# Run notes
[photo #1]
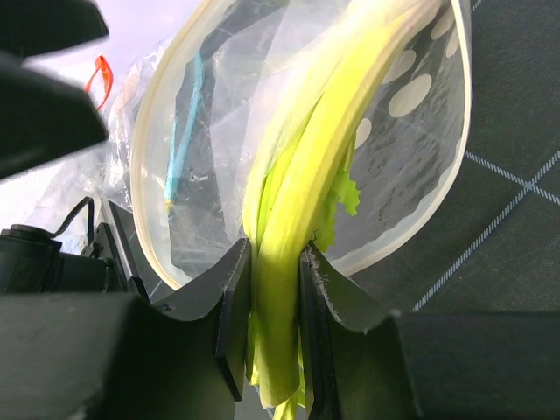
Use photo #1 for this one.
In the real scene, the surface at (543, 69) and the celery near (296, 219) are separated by 181 mm, point to point.
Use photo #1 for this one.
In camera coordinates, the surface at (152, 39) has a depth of 565 mm.
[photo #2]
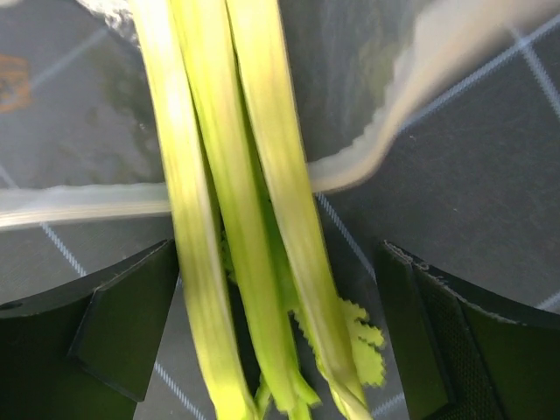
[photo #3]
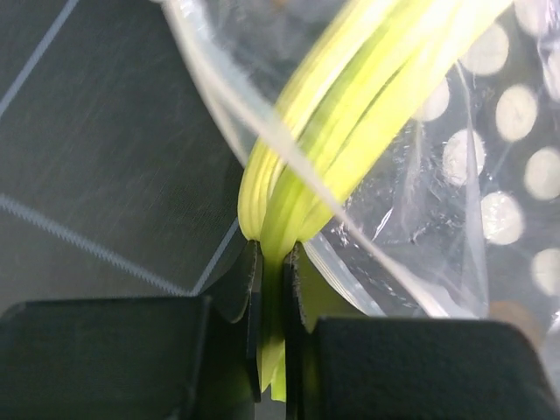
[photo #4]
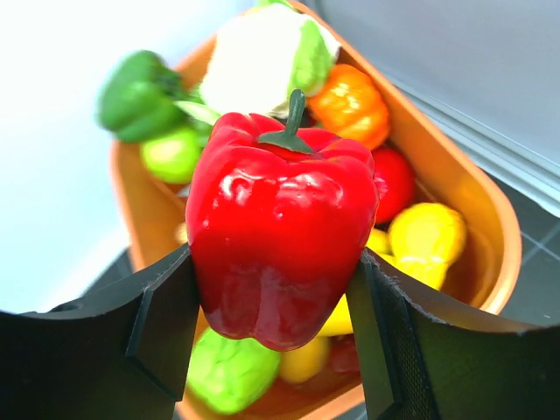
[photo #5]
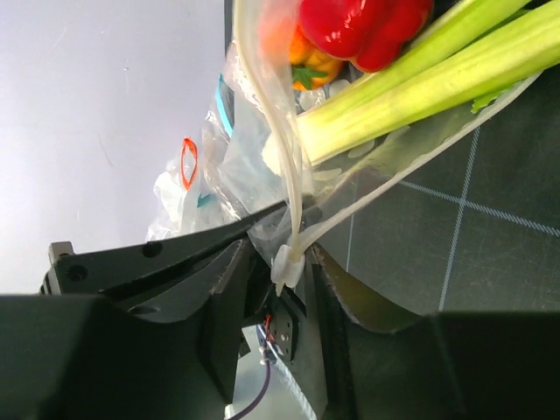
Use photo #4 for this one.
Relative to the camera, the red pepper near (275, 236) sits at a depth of 105 mm.
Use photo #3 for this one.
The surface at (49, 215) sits 141 mm from the camera.
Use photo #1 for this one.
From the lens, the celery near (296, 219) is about 121 mm away.
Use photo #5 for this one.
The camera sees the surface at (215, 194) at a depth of 526 mm.
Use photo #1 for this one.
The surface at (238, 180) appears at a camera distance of 152 mm.
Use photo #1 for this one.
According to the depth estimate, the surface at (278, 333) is 122 mm from the camera.
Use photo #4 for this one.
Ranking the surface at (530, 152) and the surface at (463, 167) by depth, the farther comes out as the surface at (530, 152).
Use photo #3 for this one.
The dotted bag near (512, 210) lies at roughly 185 mm from the camera.
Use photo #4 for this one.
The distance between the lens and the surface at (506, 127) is 357 mm.
